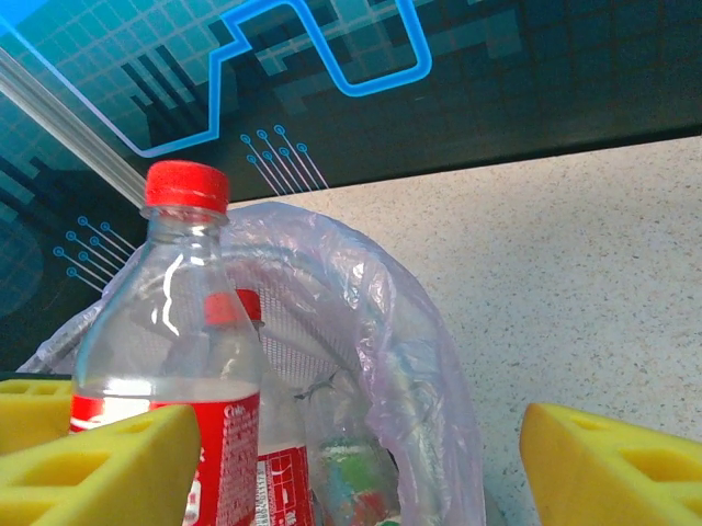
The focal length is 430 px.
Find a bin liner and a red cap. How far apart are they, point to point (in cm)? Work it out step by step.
Bin liner: pixel (344, 307), depth ≈ 16.1 cm
Red cap: pixel (177, 183), depth ≈ 15.4 cm
Difference in the image plane ≈ 7.5 cm
Depth difference = 16.1 − 15.4 = 0.7 cm
Straight-line distance = √(difference in the image plane² + depth difference²) = √(7.5² + 0.7²) = 7.5 cm
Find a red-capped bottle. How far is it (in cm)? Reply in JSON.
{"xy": [171, 340], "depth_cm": 14.5}
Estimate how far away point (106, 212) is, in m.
0.851
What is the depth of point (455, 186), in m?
0.583
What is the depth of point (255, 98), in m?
0.619
